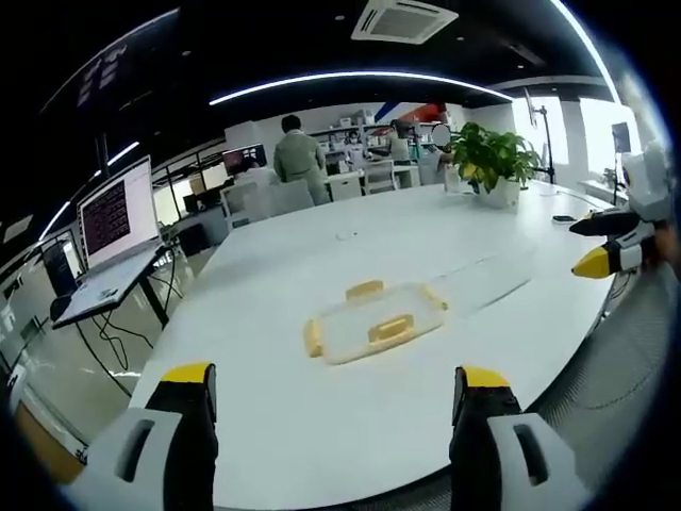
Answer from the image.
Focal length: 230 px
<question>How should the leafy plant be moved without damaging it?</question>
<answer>Hold it by its pot and keep it upright, without pulling on the leaves.</answer>
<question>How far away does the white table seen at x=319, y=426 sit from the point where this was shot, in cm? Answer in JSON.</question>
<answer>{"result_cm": 18.0}</answer>
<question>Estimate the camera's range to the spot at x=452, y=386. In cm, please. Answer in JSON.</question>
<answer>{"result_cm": 18.7}</answer>
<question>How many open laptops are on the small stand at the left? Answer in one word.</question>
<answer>One</answer>
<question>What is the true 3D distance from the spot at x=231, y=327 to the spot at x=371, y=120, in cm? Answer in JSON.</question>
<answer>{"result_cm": 616.5}</answer>
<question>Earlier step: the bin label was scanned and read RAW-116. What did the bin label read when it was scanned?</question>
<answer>RAW-116</answer>
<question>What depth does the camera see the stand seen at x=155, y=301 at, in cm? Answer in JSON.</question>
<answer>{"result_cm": 56.1}</answer>
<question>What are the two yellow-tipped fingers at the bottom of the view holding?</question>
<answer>Nothing</answer>
